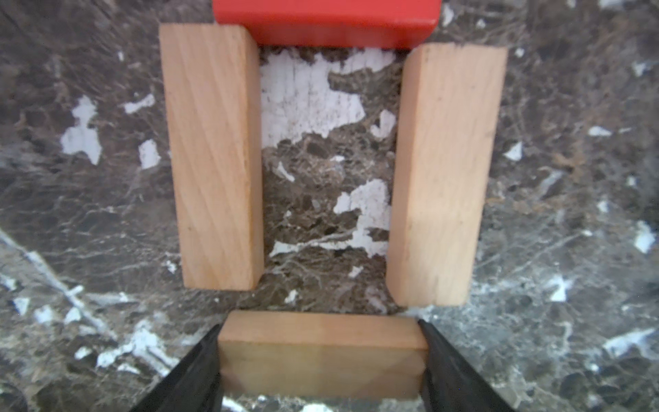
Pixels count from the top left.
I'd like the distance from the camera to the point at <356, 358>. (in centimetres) 8.1 cm
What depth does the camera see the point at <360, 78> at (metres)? 0.078 m
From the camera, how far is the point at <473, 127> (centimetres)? 6.7 cm
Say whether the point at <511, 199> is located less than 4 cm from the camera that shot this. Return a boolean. false
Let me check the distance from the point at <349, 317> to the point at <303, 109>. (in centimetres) 7.5 cm
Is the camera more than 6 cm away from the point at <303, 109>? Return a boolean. true
